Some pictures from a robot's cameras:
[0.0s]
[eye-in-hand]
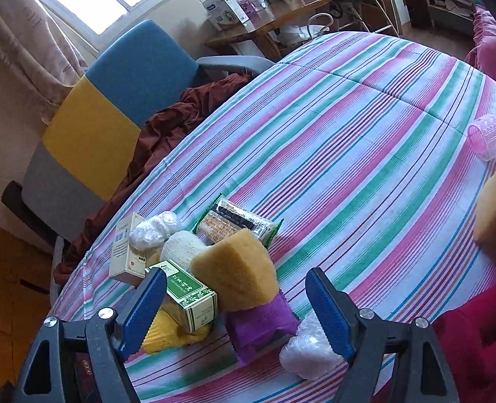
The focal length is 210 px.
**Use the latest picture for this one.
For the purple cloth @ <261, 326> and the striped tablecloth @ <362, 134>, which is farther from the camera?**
The striped tablecloth.

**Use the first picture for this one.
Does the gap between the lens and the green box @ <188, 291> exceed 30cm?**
Nope.

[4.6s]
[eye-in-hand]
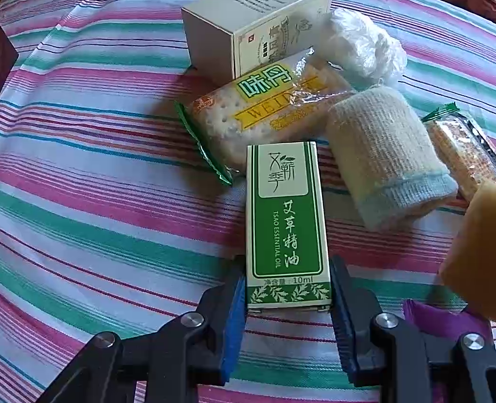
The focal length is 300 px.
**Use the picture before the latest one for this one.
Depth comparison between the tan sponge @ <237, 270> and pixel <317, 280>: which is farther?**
The tan sponge @ <237, 270>.

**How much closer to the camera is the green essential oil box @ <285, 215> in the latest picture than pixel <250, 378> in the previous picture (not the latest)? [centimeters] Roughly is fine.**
3cm.

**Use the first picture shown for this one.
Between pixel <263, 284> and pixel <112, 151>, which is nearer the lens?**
Pixel <263, 284>.

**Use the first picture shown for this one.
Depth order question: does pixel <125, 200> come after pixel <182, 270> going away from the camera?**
Yep.

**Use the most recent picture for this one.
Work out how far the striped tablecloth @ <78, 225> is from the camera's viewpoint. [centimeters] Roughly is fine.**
15cm.

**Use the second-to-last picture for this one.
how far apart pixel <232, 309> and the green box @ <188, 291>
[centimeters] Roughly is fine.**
4cm.

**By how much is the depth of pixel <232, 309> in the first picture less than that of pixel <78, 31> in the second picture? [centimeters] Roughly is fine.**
9cm.

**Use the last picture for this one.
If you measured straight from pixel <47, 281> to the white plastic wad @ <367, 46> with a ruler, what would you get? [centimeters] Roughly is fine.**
24cm.

